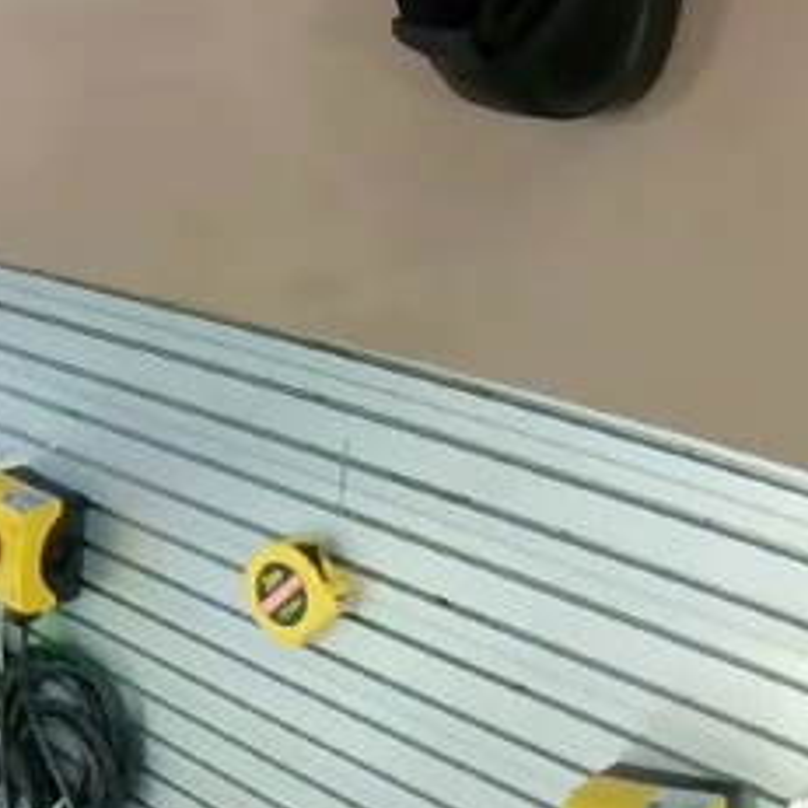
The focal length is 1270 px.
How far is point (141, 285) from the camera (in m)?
0.589
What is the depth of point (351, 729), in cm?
76.2
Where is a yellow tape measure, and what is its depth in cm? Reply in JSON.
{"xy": [295, 589], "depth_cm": 73.5}
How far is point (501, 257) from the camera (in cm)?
46.0
